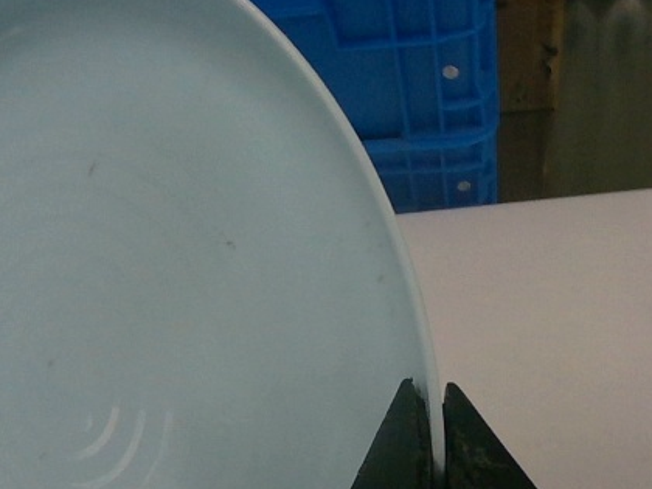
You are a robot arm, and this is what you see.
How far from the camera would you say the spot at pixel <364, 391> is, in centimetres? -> 10.6cm.
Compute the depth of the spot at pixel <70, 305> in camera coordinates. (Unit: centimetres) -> Roughly 13.7cm from the viewpoint.
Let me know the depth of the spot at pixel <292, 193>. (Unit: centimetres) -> Roughly 11.1cm.
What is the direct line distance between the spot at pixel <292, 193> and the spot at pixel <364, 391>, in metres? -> 0.037m or so.
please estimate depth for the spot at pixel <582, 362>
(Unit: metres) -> It's about 0.379m away.
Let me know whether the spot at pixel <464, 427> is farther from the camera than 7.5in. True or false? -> false
